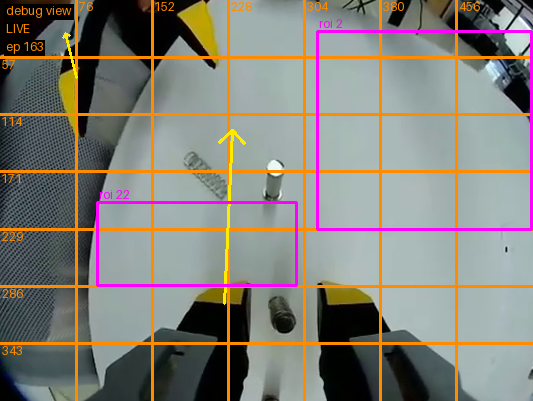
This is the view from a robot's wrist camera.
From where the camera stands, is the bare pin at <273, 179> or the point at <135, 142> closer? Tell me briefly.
I'd say the bare pin at <273, 179>.
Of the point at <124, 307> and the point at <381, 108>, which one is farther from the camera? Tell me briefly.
The point at <381, 108> is deeper.
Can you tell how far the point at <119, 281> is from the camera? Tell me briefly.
It's 0.169m away.
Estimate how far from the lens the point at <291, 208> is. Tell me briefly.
Estimated at 0.194m.
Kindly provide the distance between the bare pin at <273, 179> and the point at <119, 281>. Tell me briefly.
Somewhere around 0.183m.
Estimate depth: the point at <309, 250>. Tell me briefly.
Estimated at 0.184m.
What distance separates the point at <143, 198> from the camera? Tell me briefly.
0.193m.
